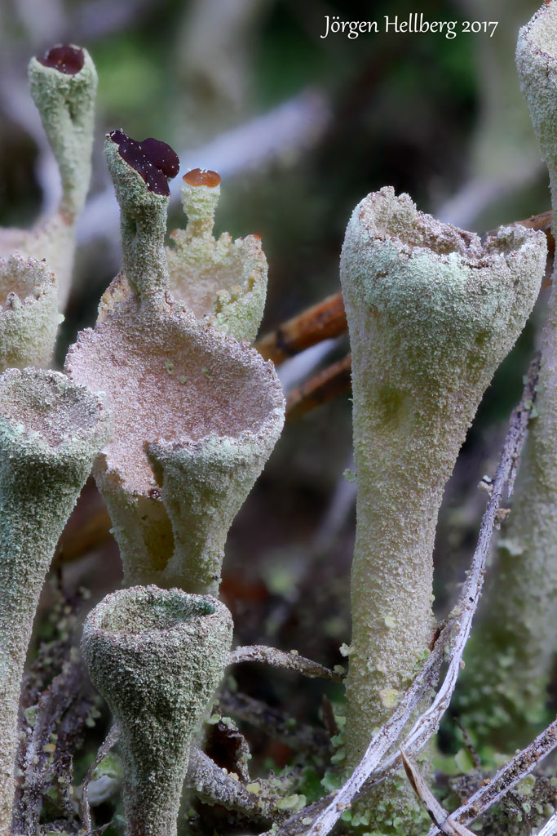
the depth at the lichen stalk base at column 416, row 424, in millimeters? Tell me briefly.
Around 45 millimetres.
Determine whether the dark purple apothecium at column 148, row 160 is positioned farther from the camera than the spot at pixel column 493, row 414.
No.
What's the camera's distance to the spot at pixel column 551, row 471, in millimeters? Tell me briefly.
Looks like 52 millimetres.
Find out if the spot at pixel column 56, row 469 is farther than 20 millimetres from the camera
Yes.
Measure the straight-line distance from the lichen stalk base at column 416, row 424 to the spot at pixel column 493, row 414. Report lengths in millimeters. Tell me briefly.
23 millimetres or so.
